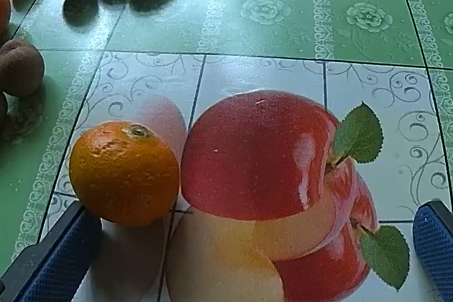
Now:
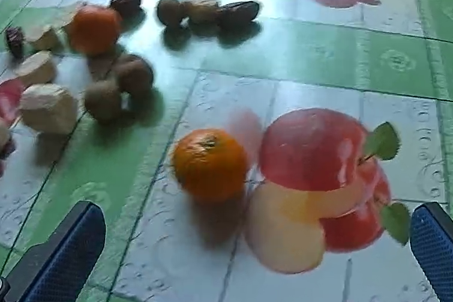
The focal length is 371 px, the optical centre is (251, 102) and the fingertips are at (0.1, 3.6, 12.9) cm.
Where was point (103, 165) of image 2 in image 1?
out of view
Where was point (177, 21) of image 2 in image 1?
out of view
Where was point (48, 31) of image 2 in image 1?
out of view
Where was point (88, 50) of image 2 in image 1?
out of view
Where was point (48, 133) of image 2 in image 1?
out of view
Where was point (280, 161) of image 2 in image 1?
[213, 176]
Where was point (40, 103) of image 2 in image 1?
out of view
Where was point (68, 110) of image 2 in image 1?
out of view
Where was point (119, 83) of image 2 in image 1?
out of view
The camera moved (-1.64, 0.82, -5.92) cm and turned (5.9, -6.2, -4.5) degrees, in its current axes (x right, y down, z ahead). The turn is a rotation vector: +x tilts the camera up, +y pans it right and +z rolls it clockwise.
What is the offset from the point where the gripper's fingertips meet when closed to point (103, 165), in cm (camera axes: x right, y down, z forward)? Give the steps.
Match in image 1: out of view, so can't triangulate
Depth ≈ 18.2 cm
Right of the camera ≈ -7.8 cm
Down from the camera ≈ 3.3 cm
Offset = (right, down, depth) - fingertips = (-7.8, 3.3, 18.2) - (0.1, 3.6, 12.9) = (-7.9, -0.3, 5.3) cm
Between the fingers? no
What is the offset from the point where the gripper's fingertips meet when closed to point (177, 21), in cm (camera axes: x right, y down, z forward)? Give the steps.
Match in image 1: out of view, so can't triangulate
Depth ≈ 24.7 cm
Right of the camera ≈ -5.1 cm
Down from the camera ≈ -5.5 cm
Offset = (right, down, depth) - fingertips = (-5.1, -5.5, 24.7) - (0.1, 3.6, 12.9) = (-5.2, -9.1, 11.8) cm
Between the fingers? no
